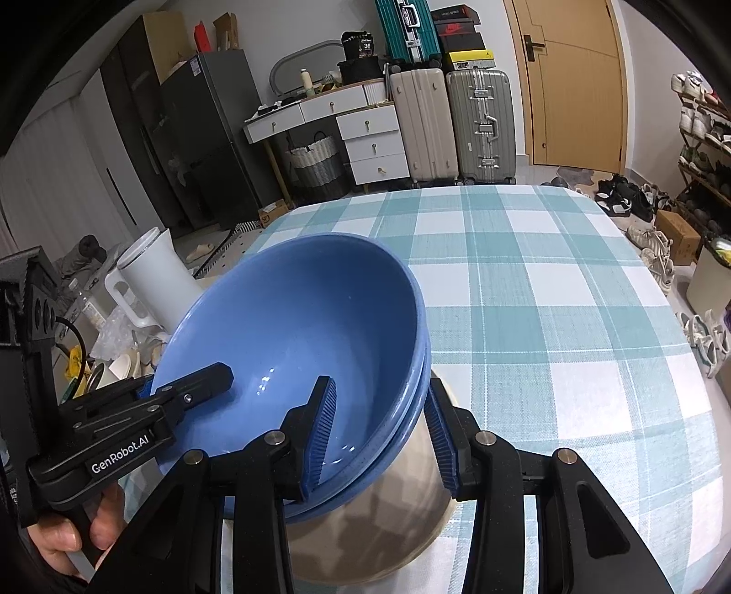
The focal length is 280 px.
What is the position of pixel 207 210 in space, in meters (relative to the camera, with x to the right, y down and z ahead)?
(-1.388, -0.852, 1.836)

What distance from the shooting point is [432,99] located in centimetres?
111.8

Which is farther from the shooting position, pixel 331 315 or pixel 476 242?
pixel 476 242

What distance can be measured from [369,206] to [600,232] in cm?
41.3

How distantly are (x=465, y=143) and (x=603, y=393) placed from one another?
1.516 meters

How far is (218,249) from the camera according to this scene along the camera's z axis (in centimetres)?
166.9

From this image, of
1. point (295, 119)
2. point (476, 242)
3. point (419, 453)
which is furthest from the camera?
point (295, 119)

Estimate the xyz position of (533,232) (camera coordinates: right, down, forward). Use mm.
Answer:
(221, -119, 344)

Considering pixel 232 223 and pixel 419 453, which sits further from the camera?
pixel 232 223

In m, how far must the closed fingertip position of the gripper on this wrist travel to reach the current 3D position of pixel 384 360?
0.024

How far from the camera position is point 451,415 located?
86 millimetres

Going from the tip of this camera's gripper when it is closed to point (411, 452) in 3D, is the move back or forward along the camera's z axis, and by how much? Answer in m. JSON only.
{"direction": "forward", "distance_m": 0.045}

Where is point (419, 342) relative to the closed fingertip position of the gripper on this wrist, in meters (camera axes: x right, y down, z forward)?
(0.014, -0.027, -0.029)

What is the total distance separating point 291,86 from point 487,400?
84.40 inches

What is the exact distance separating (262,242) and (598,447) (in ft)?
1.961

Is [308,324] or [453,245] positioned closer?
[308,324]

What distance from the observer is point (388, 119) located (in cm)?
124.8

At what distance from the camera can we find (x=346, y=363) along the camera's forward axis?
0.564 feet

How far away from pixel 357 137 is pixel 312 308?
1550mm

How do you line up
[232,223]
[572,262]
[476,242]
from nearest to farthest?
1. [572,262]
2. [476,242]
3. [232,223]

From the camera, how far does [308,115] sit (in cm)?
125.8

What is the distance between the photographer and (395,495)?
0.158m

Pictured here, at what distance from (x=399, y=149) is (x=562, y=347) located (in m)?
1.525

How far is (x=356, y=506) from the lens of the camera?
6.21 inches

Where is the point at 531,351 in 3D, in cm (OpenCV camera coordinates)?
(13.5, 3.1, 22.1)

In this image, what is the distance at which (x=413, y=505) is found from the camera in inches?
5.86

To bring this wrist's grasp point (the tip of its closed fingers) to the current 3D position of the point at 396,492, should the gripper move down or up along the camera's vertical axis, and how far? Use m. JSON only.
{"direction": "down", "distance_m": 0.081}
